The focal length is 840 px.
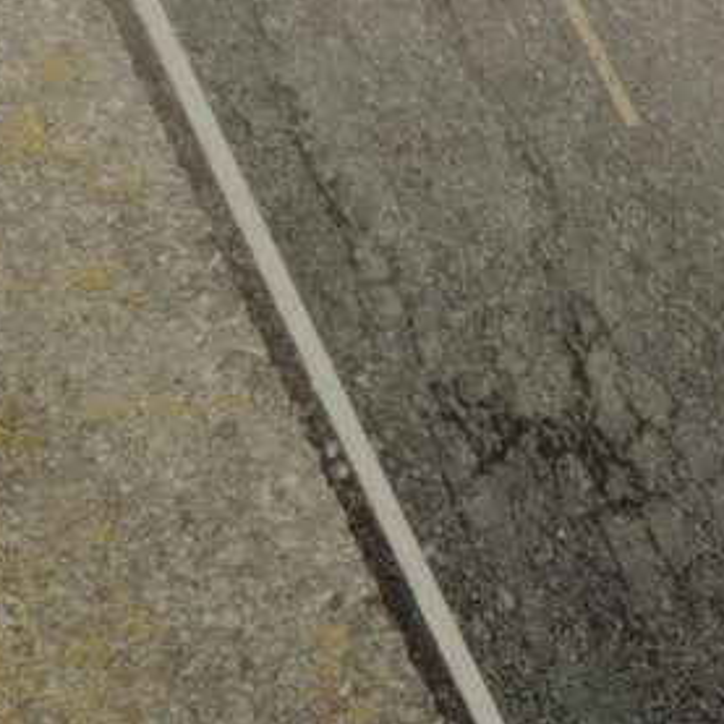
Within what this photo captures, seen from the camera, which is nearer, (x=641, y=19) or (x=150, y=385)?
(x=150, y=385)

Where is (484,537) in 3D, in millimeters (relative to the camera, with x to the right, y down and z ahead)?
(869, 1240, 5756)

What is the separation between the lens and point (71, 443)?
223 inches

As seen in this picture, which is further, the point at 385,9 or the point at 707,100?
the point at 707,100

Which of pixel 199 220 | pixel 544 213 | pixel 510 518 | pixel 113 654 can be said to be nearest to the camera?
pixel 113 654

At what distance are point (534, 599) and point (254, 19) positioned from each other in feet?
15.9

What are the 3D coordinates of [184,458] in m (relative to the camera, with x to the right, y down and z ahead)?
(-1.09, 0.67, 5.76)

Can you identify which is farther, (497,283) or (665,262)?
(665,262)

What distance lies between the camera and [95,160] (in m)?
6.42

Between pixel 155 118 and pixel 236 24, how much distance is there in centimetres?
102

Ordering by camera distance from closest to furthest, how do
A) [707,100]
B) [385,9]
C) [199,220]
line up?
[199,220]
[385,9]
[707,100]

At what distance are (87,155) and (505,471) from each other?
3500 millimetres

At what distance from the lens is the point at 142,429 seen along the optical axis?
5.79m

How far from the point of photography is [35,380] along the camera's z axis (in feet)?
19.0

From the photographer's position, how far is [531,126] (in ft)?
24.2

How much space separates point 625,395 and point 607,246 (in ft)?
4.44

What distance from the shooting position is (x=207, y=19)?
7.07 meters

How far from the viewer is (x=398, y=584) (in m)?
5.56

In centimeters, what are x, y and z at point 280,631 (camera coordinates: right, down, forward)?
(-50, 174, 539)

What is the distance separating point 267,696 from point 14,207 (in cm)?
356

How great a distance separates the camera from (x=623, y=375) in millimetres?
6532

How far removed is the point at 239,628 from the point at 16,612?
1207mm

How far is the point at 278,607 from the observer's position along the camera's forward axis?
5454 millimetres
